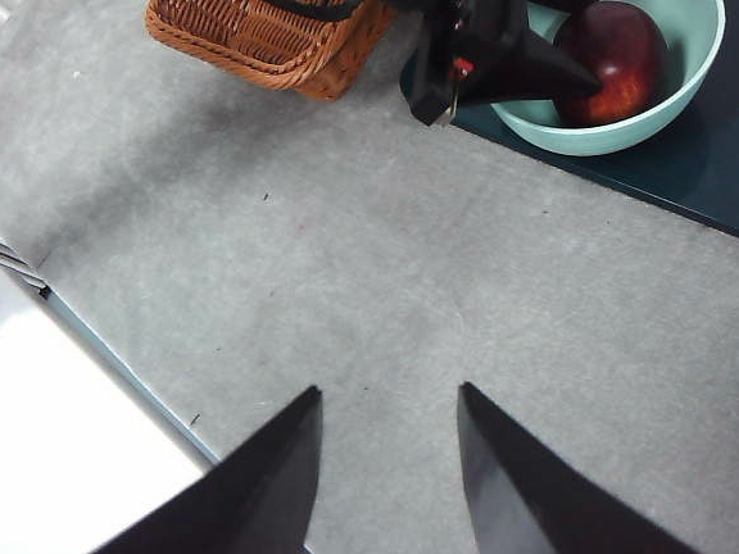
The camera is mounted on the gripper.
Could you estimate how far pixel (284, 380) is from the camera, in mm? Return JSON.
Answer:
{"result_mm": 354}
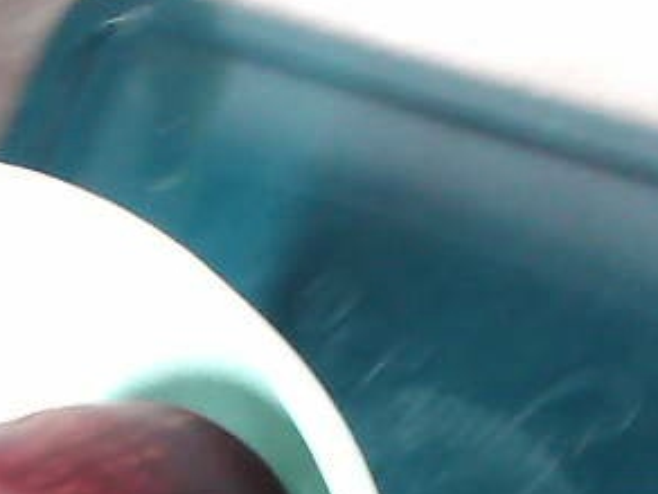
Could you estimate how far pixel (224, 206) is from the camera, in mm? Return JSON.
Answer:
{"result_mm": 261}
